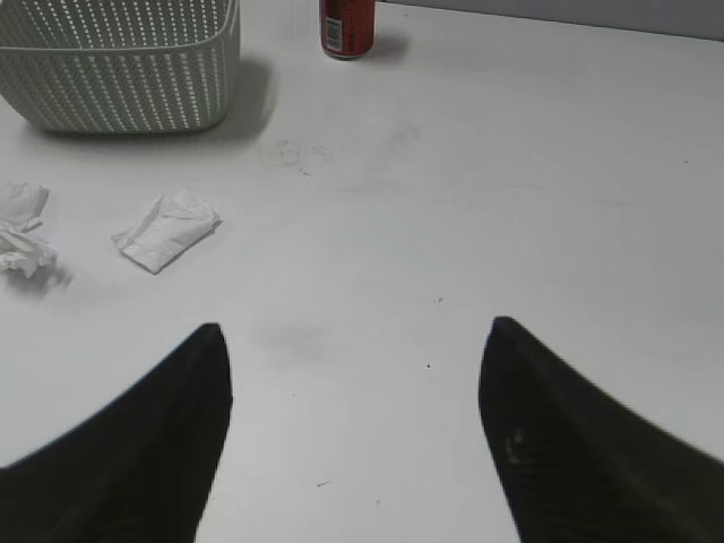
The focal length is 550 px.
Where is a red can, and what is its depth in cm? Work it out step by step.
Location: (345, 26)
Endpoints: (320, 29), (373, 29)
Span in the image = 373 − 320 = 53 px
Actual span ≈ 5.3 cm
Depth = focal length × actual span ÷ span in the image = 550 × 5.3 ÷ 53 = 55.0 cm
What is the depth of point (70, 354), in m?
0.358
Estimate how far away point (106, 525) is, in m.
0.063
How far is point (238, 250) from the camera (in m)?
0.411
